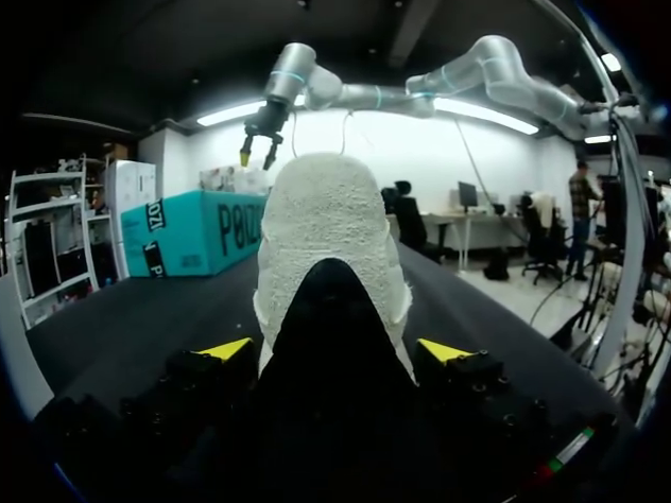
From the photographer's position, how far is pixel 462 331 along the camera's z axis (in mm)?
157

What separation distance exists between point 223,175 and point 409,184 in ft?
9.183

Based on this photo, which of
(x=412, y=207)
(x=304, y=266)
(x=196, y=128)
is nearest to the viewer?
(x=304, y=266)

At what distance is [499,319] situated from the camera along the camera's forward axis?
161 mm

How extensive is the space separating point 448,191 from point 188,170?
14.342 feet

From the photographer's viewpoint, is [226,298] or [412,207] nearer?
[226,298]

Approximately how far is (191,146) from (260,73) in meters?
1.765

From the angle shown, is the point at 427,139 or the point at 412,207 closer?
the point at 412,207

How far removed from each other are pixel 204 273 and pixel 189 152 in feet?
13.261

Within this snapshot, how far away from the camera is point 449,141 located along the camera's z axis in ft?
9.827

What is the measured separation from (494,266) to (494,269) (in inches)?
1.04

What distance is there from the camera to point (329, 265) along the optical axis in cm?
8.1

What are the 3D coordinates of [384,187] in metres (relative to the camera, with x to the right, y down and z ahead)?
(0.724, -0.946, 3.153)

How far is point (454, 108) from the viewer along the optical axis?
104.14 inches

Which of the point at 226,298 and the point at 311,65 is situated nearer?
the point at 226,298

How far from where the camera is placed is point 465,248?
9.225ft

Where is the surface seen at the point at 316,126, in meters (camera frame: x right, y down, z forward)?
(-0.279, -1.887, 3.014)

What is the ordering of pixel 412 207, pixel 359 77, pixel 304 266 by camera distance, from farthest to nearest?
pixel 359 77
pixel 412 207
pixel 304 266

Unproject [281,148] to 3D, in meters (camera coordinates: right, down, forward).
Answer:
(-0.799, -1.552, 3.041)

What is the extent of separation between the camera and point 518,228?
2.981 m

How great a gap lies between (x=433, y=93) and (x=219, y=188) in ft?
11.179

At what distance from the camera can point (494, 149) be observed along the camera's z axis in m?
2.956

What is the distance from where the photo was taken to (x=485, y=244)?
10.394ft
